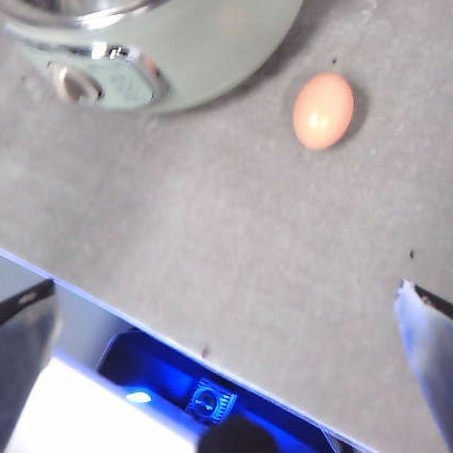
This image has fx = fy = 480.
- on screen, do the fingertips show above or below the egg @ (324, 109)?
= below
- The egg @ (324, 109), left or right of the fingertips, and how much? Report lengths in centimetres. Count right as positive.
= 6.8
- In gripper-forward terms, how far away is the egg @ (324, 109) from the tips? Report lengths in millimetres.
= 230
